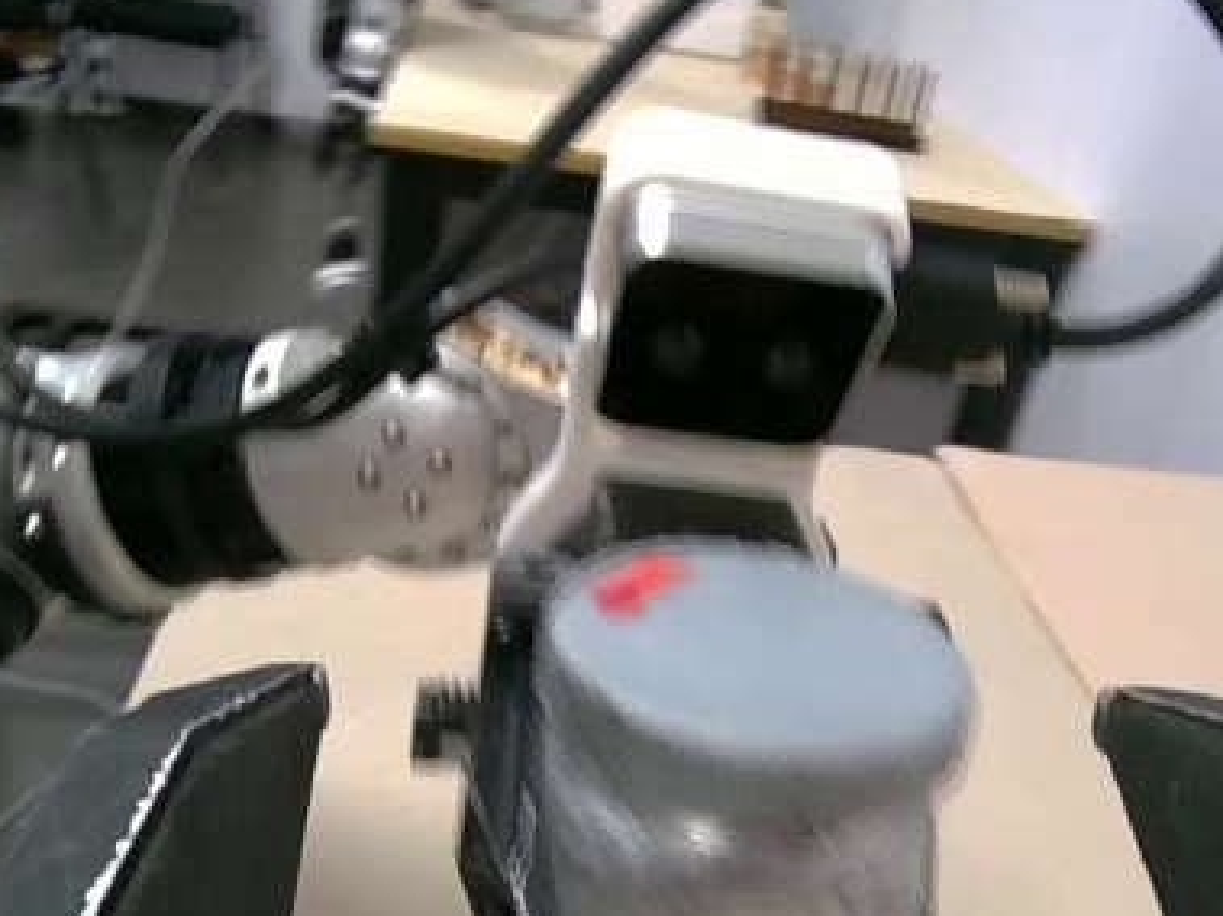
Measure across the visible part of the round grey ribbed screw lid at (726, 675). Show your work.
Actual span ≈ 4.6 cm
Opposite edges: (540, 645), (973, 717)
Apparent span = √((973 - 540)² + (717 - 645)²) = 439 px
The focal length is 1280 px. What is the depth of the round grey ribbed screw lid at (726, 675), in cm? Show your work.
Depth = focal length × actual span / apparent span = 1280 × 4.6 / 439 = 13.4 cm
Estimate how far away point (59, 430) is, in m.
0.276
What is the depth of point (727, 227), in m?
0.181
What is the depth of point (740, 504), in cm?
20.5
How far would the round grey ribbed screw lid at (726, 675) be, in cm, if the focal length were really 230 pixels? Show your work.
Depth = focal length × actual span / apparent span = 230 × 4.6 / 439 = 2.4 cm
